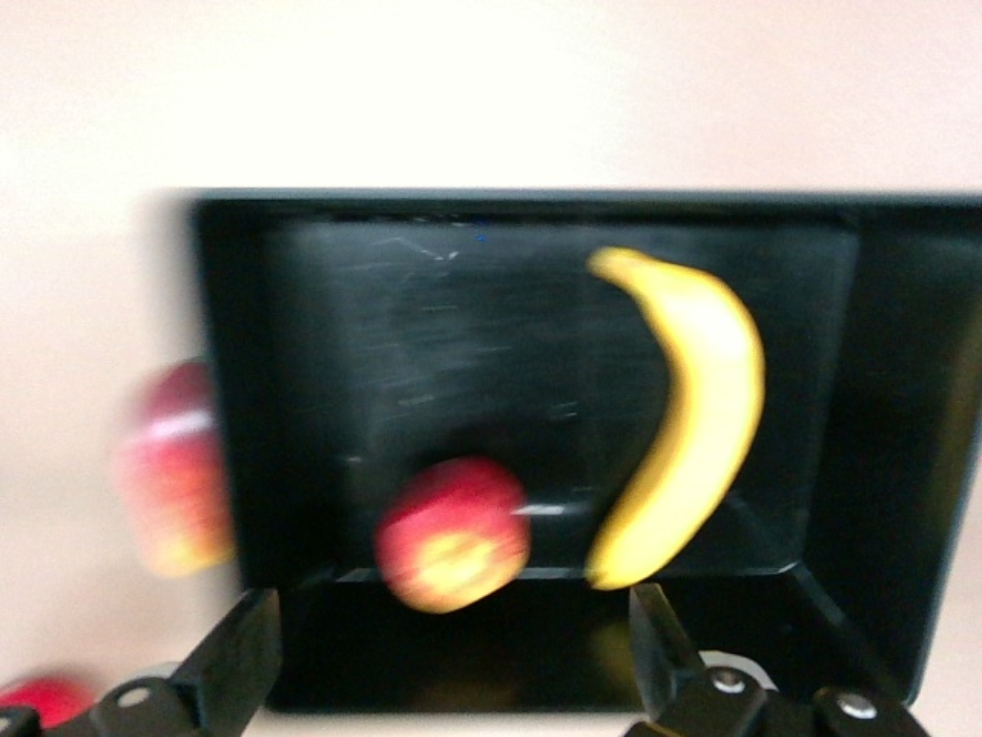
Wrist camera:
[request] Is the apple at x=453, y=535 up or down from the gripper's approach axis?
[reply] Move down.
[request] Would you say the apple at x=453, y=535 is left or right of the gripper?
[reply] I'm going with left.
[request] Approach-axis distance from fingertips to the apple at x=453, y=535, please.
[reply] I'd say 0.128m.
